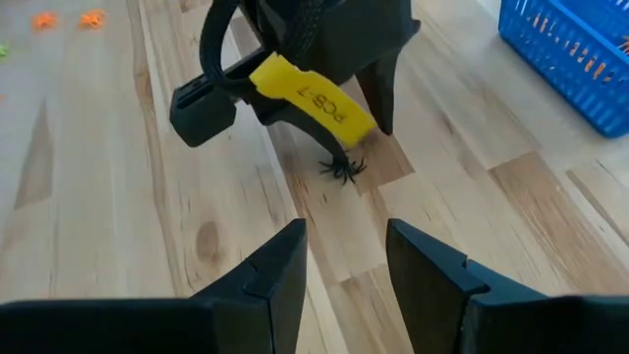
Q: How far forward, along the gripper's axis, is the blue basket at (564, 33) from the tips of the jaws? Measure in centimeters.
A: 13.5 centimeters
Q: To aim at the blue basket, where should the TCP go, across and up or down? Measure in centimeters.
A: 15.2 centimeters to the right and 7.1 centimeters up
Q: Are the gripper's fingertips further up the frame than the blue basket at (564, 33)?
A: no
